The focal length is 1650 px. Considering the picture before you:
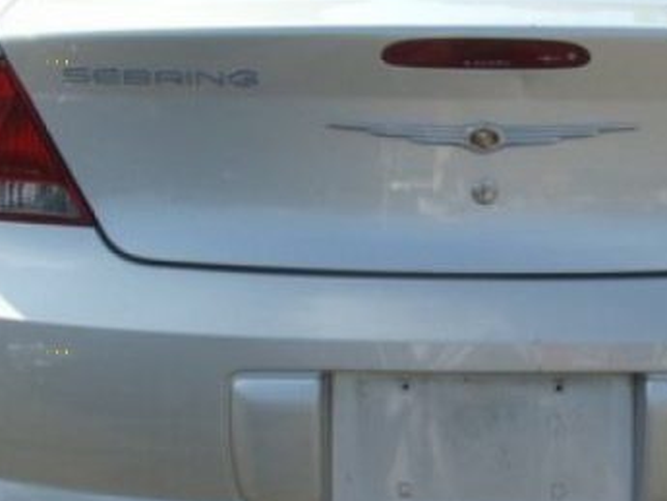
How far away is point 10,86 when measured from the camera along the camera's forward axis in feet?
8.22

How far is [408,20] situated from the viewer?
2377 mm

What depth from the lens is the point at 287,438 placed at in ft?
7.57

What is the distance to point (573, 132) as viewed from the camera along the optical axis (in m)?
2.34

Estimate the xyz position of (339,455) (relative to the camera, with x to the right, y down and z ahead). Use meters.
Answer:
(0.01, 0.29, 2.31)

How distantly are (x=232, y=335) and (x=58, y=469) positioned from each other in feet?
1.14

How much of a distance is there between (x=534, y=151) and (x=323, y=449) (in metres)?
0.52

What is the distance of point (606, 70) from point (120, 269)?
755 mm

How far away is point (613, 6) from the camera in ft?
8.12

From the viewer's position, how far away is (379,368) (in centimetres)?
229

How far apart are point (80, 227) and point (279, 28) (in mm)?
416

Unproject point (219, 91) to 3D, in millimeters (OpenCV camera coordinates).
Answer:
(-163, -228, 2378)

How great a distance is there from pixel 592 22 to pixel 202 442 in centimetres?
82

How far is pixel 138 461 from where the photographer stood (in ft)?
7.80

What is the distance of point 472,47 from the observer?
2335 millimetres

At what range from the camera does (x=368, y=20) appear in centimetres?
238

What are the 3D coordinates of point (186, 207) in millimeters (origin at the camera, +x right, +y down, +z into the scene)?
(-212, -61, 2396)

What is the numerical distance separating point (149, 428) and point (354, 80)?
574mm
